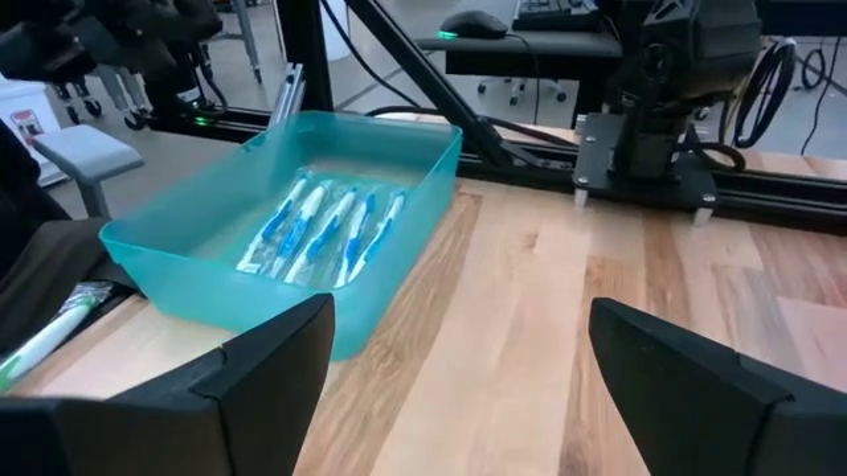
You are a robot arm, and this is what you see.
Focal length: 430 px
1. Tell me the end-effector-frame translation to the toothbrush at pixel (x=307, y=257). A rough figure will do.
left: 10 cm; down: 8 cm; forward: 22 cm
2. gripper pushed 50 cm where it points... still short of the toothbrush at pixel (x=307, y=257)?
no
